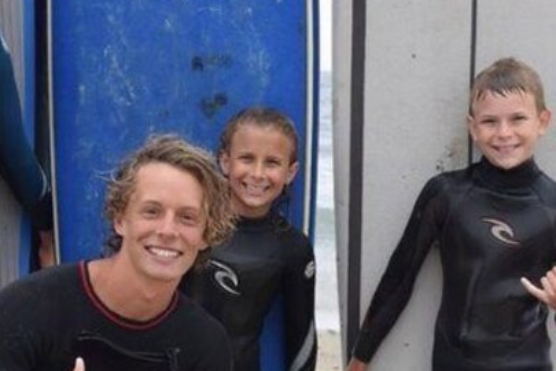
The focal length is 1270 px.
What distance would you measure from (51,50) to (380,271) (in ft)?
3.24

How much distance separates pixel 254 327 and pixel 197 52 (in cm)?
75

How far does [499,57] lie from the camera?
9.72 feet

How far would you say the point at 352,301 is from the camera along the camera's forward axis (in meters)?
3.03

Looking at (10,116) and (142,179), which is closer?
(142,179)

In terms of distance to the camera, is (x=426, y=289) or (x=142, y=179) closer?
(x=142, y=179)

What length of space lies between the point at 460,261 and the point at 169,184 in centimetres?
90

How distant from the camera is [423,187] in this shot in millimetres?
2888

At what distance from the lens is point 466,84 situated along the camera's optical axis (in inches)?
117

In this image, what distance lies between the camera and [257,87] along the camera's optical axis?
3091 mm

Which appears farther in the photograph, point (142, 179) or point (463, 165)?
point (463, 165)

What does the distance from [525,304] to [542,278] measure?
0.07m

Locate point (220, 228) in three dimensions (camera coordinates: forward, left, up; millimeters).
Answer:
(2166, 99, -74)

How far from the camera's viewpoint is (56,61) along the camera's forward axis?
3.17 meters

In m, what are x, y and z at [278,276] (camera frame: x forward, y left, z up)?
(2.73, 0.00, -0.20)

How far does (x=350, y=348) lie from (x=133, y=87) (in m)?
0.83

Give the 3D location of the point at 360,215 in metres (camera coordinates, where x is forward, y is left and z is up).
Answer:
(3.01, -0.20, -0.07)

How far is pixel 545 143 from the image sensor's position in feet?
9.75

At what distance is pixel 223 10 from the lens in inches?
123

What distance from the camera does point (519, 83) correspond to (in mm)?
2699

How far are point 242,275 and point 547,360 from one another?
2.27ft
